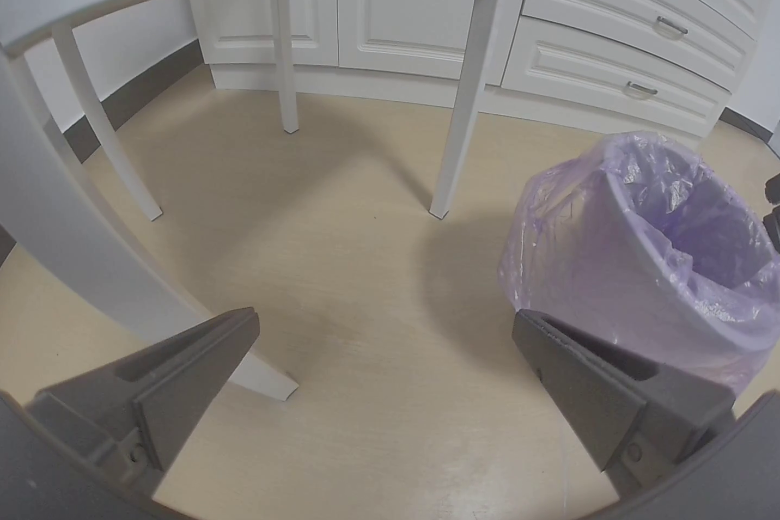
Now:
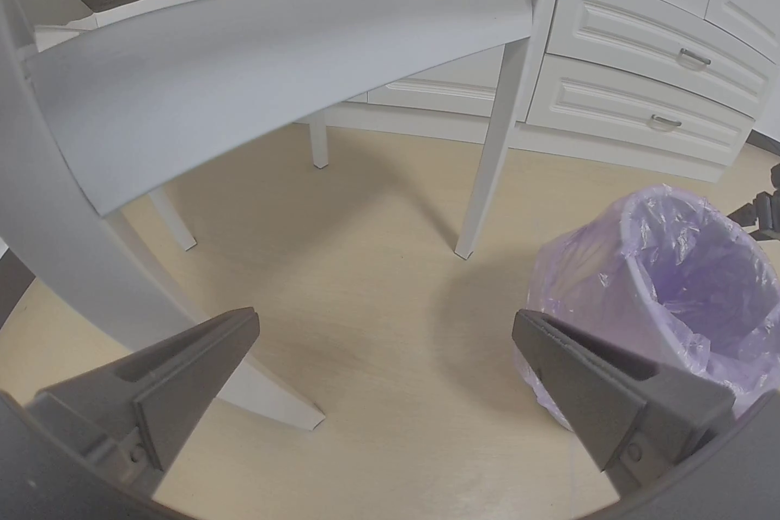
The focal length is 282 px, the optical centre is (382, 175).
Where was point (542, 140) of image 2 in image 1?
[517, 105]
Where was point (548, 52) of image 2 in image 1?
[524, 14]
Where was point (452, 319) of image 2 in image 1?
[429, 279]
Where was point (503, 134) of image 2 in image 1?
[474, 86]
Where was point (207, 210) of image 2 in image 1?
[173, 180]
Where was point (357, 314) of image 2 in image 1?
[330, 277]
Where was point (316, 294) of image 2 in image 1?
[287, 258]
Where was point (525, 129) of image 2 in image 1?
[499, 93]
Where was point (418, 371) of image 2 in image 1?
[395, 333]
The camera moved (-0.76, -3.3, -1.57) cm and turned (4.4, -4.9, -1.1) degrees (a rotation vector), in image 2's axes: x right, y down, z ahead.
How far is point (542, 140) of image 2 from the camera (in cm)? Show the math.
Match in image 1: (517, 105)
Lens distortion: too large to triangulate
Depth by eye ~ 68.2 cm
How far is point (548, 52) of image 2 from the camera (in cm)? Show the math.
Match in image 1: (524, 14)
Lens distortion: too large to triangulate
Depth by eye ~ 53.7 cm
